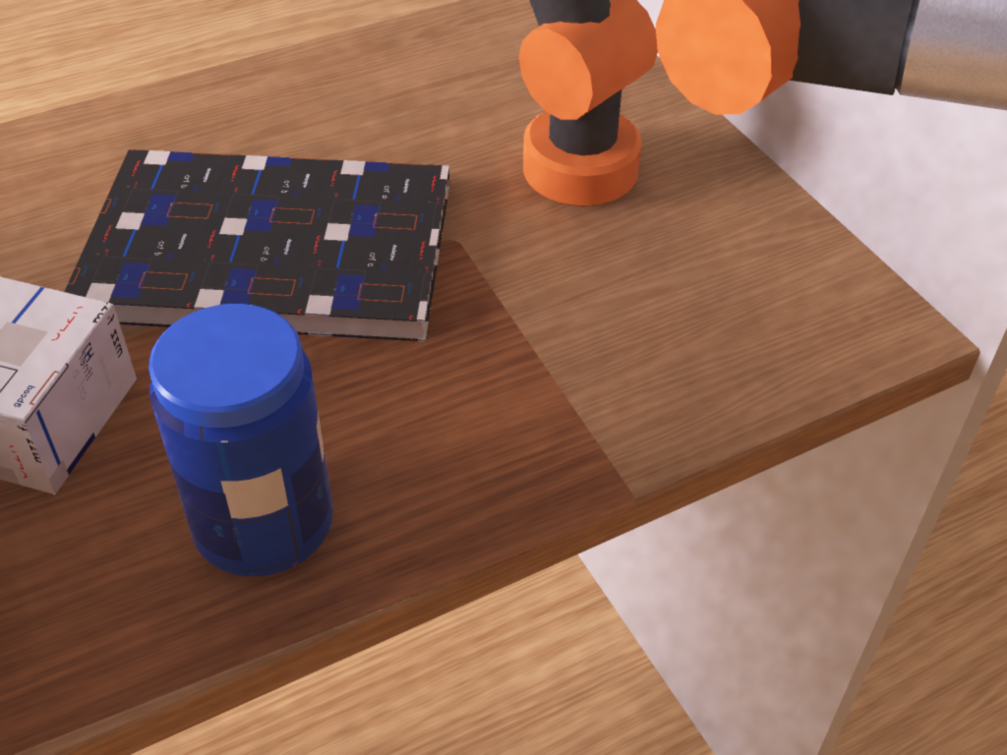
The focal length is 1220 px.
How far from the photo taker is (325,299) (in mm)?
797

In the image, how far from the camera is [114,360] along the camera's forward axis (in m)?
0.740

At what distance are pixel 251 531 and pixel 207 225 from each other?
288 millimetres

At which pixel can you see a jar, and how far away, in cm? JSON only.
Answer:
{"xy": [243, 437], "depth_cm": 58.5}

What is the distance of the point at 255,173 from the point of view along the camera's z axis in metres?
0.885

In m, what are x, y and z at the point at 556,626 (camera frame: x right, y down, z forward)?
(0.067, 0.319, 1.565)

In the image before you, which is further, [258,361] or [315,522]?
[315,522]

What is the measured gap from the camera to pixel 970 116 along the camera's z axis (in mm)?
737

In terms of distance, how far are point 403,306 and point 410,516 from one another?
0.155 metres

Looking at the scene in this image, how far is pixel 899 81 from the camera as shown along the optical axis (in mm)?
559

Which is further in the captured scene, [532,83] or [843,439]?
[843,439]

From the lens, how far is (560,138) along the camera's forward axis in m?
0.876

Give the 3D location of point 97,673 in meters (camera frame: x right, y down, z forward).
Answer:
(-0.210, 0.154, 0.633)

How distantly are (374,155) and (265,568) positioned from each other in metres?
0.384

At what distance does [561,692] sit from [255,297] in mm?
863

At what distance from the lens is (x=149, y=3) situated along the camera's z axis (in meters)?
2.571

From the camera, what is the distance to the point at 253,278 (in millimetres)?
809
